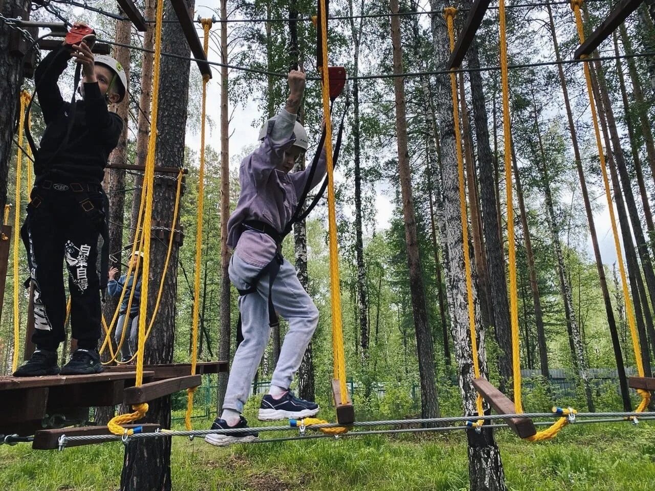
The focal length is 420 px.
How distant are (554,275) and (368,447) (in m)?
20.7

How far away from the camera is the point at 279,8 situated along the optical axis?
8.46 m

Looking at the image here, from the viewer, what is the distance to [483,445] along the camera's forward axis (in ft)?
13.3

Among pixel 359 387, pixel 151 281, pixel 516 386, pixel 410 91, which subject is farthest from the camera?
pixel 410 91

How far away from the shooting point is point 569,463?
16.6 feet

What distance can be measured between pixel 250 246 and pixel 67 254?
944mm

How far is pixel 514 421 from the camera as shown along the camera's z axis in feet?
5.58

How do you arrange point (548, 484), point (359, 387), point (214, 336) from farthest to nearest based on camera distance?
point (214, 336)
point (359, 387)
point (548, 484)

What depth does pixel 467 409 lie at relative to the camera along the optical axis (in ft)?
14.1

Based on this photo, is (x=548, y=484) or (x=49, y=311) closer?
(x=49, y=311)

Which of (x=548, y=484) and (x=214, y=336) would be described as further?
(x=214, y=336)

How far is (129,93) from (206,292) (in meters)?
12.4

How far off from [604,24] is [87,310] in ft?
10.8

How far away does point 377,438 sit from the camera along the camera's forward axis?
21.7 feet

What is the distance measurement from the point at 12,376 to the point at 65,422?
522 mm

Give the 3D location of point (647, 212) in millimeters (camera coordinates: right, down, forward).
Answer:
(8961, -924, 11695)

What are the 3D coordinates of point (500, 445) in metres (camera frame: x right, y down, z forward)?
(2.90, 3.36, 7.00)

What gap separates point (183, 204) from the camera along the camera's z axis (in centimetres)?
1361

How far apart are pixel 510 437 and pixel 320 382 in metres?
9.43

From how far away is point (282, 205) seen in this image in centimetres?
216

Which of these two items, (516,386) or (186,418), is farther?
(186,418)

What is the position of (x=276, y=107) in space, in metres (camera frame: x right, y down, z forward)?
(-1.13, -3.04, 9.16)

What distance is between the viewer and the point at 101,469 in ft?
17.3
